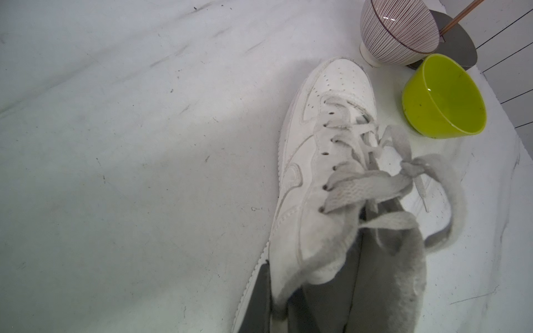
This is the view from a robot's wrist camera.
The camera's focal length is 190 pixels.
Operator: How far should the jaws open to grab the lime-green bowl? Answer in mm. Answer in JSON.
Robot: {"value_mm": 108}
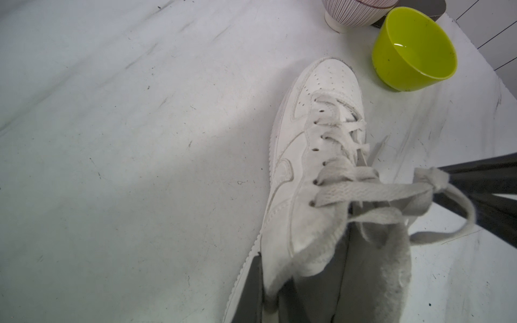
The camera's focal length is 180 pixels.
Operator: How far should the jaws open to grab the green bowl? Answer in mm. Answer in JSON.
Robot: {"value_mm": 106}
